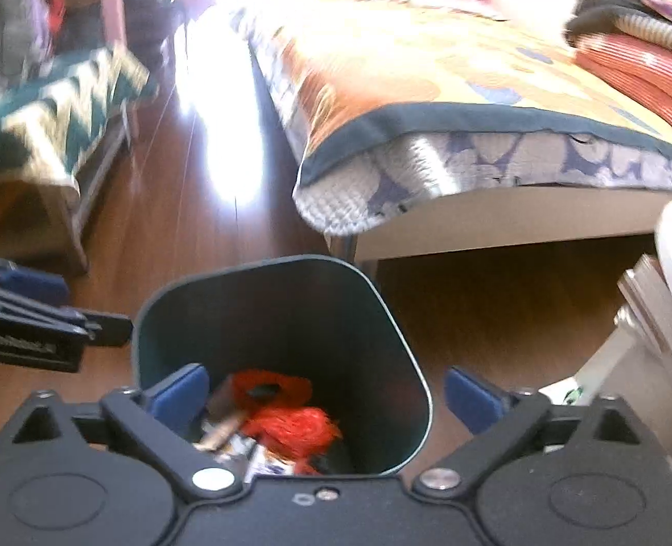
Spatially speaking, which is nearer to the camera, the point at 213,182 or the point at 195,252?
the point at 195,252

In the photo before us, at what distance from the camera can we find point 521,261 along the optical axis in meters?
0.852

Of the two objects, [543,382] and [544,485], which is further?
[543,382]

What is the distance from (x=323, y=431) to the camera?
1.461ft

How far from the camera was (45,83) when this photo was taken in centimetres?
53.4

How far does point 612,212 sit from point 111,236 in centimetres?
110.1

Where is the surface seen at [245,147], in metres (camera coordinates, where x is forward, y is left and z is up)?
(1.075, 0.267, 0.371)

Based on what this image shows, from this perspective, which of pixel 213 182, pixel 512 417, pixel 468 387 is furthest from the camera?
pixel 213 182

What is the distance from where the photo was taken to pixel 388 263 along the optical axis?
0.806 meters

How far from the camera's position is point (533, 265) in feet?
2.776

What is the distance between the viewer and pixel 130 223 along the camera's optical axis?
32.69 inches

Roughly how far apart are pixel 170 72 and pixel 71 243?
1.335 m

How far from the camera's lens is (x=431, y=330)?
2.293 ft

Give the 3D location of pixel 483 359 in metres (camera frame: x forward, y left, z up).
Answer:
(0.666, -0.274, -0.158)

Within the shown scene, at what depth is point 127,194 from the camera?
35.71 inches

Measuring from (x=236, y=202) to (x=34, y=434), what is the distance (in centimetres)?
87.6

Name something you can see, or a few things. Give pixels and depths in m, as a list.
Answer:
- red bag (292, 419): 0.449 m
- pale strip-shaped wrapper (222, 430): 0.432 m

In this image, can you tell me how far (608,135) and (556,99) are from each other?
0.357 ft
